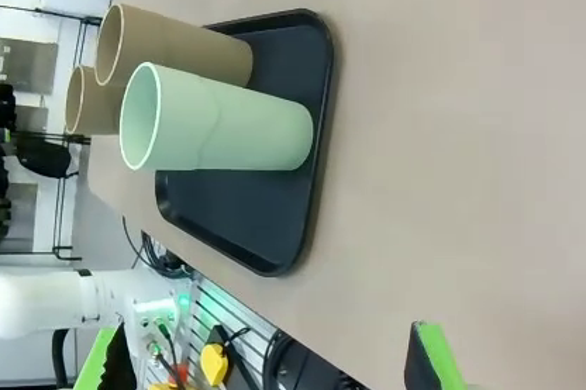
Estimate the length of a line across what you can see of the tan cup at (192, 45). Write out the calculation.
Actual size ≈ 16.7 cm
Endpoints: (97, 45), (248, 45)
Size in the image = 248 − 97 = 151 px
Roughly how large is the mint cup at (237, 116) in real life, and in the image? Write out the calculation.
Actual size ≈ 17.2 cm
Endpoints: (120, 116), (310, 116)
Size in the image = 310 − 120 = 190 px
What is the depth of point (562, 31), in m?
0.270
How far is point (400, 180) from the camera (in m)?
0.381
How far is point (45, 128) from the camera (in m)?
4.045
